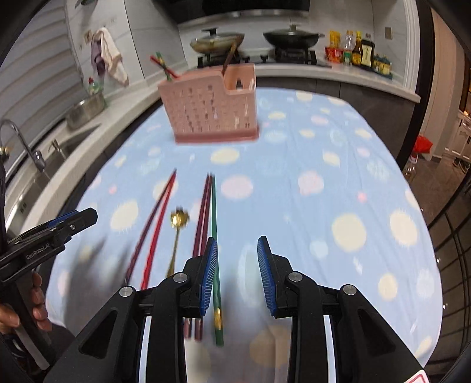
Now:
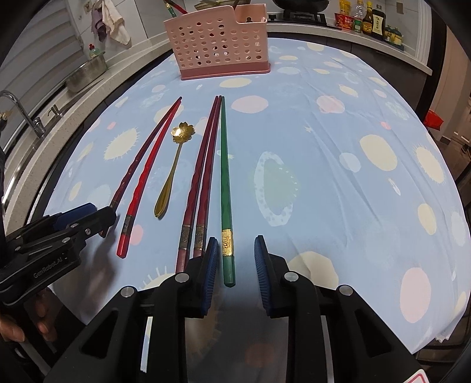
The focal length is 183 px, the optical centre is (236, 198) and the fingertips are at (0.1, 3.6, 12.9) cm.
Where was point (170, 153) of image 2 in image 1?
[170, 238]
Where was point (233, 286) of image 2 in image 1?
[223, 346]
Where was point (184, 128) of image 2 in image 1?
[180, 217]
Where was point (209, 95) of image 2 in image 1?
[201, 171]
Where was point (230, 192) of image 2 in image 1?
[219, 280]
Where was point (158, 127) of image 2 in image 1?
[157, 206]
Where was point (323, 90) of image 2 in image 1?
[306, 162]
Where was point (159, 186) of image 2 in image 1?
[163, 270]
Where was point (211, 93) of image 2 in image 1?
[203, 168]
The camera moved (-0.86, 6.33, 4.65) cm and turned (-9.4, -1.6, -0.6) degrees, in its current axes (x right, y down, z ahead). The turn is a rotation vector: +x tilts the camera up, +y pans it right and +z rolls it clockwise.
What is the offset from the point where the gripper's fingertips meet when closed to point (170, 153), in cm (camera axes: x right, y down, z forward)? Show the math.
Same point in image 1: (170, 238)
Lens distortion: too large to triangulate
Depth ≈ 18.8 cm
Right of the camera ≈ -7.3 cm
Down from the camera ≈ -4.9 cm
From the fingertips = (right, down, depth) − fingertips = (-7.3, -4.9, 18.8) − (0.1, 3.6, 12.9) = (-7.4, -8.5, 5.9) cm
Between the fingers? no
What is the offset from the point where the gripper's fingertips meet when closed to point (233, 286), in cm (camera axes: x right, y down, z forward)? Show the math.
Same point in image 1: (223, 346)
Lens distortion: too large to triangulate
Depth ≈ 11.1 cm
Right of the camera ≈ -0.2 cm
Down from the camera ≈ 5.9 cm
From the fingertips = (right, down, depth) − fingertips = (-0.2, 5.9, 11.1) − (0.1, 3.6, 12.9) = (-0.3, 2.3, -1.8) cm
Between the fingers? maybe
